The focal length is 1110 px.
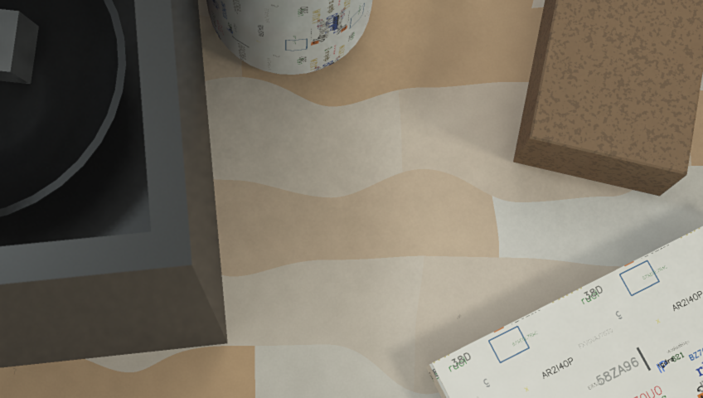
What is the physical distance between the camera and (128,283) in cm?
30.8

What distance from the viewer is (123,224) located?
46.4 cm

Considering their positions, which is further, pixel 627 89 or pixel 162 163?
pixel 627 89

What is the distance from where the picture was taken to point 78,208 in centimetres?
46.4

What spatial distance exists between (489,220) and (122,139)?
16.1cm

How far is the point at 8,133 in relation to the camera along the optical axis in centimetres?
46.7

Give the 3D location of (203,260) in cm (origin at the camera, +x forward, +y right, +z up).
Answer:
(34.5, -4.6, -1.9)

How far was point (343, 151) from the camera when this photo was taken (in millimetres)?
480

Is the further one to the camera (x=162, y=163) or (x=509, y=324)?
(x=509, y=324)

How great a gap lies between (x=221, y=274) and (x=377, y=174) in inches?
3.12

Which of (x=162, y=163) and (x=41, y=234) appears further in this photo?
(x=41, y=234)

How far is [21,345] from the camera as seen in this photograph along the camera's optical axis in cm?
39.6

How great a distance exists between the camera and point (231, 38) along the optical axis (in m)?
0.465

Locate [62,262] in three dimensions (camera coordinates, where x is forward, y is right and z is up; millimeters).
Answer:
(291, -76, -17)

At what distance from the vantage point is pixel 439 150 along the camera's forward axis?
48.2cm

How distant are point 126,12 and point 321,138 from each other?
0.336ft

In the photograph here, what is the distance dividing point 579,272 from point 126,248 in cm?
23.9

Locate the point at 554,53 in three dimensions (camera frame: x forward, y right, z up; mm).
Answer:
(458, 84, 60)

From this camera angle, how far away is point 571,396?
44.6cm

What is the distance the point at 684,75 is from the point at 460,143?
0.097m

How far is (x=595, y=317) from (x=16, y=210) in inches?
9.20
